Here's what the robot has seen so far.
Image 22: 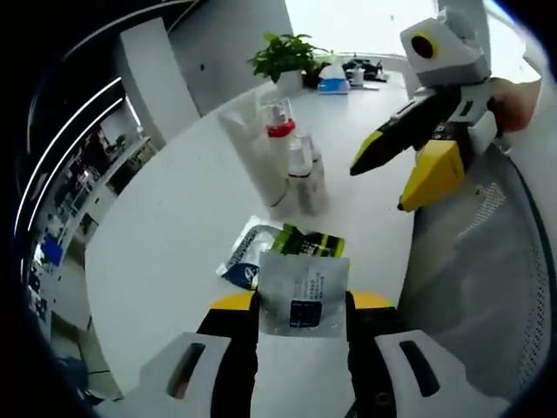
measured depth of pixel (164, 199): 43.2 centimeters
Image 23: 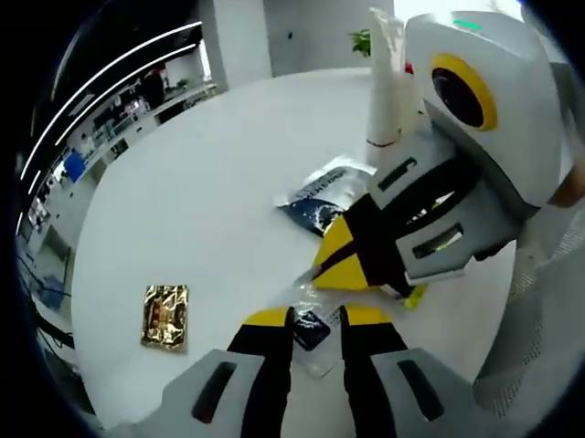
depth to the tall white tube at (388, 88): 14.1 centimeters
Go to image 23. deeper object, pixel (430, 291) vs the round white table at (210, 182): the round white table at (210, 182)
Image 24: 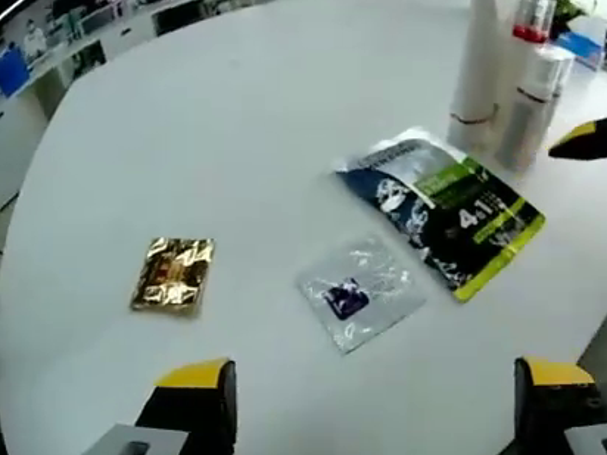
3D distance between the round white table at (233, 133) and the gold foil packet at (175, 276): 17.7 centimeters
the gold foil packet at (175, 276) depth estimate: 22.0 centimeters
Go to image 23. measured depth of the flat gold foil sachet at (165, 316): 12.1 centimeters
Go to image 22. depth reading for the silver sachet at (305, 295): 11.8 centimeters
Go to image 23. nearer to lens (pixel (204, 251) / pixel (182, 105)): pixel (204, 251)
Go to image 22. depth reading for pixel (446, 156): 6.8 centimeters
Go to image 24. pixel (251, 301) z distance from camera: 20.1 centimeters
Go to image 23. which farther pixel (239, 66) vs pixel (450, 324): pixel (239, 66)
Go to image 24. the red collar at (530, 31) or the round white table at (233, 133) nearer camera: the red collar
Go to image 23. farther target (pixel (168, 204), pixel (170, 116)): pixel (170, 116)
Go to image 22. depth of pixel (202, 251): 28.9 centimeters
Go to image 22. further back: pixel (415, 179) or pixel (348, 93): pixel (348, 93)
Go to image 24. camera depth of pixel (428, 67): 40.6 centimeters
